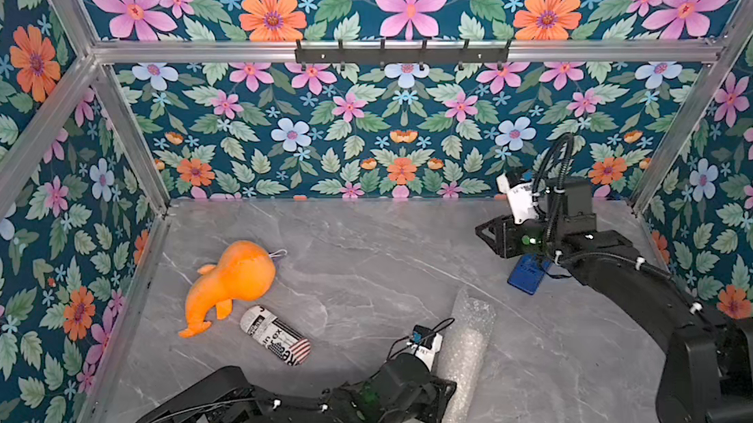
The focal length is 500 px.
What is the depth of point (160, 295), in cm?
106.4
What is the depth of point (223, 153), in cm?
115.2
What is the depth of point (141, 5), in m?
0.890
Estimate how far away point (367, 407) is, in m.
0.699
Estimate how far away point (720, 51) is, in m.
0.938
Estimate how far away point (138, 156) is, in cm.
113.5
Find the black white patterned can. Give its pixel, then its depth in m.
(268, 330), 0.967 m
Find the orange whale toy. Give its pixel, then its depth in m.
(247, 273), 1.012 m
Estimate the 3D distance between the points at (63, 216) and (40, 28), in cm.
31.9
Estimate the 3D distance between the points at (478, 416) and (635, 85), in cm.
73.4
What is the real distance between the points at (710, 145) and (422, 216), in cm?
61.4
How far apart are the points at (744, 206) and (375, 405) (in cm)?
78.5
